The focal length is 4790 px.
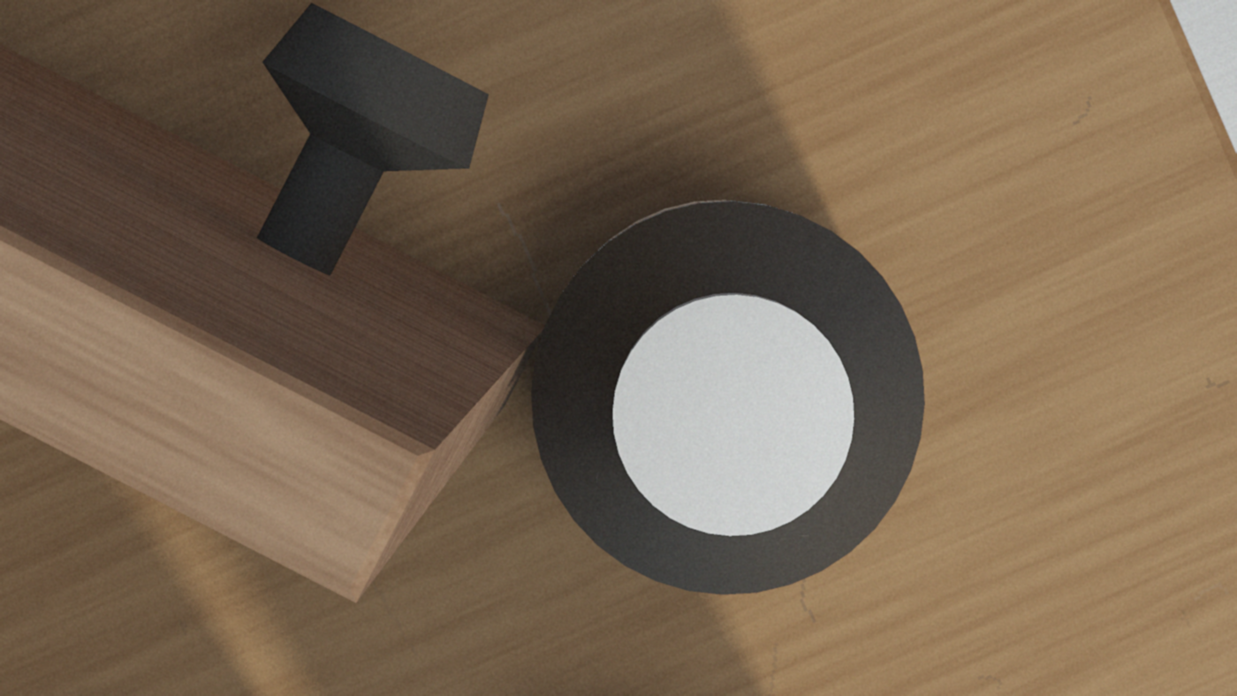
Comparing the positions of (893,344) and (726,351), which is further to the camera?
(893,344)

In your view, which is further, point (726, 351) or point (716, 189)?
point (716, 189)

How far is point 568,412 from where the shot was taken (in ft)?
2.081

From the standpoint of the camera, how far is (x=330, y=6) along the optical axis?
2.491ft

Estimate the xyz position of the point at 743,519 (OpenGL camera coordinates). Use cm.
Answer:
(1.6, -2.1, -59.7)

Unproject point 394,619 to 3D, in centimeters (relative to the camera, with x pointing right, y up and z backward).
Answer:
(-3.6, -4.3, -76.2)

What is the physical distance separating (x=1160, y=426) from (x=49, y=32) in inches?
7.36

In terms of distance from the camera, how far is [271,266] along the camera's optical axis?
0.530 meters

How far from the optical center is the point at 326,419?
1.271 ft

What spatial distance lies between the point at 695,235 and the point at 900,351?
0.104ft

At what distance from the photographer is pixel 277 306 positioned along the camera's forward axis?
467 mm

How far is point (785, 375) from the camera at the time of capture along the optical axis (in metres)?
0.597

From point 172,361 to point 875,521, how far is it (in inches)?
10.56

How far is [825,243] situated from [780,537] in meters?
0.041

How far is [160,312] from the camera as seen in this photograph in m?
0.388

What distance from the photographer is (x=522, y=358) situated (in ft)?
2.179

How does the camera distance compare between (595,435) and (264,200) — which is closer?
(595,435)

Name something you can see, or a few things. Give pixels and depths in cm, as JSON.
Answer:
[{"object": "bottle", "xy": [727, 397], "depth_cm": 59.7}]
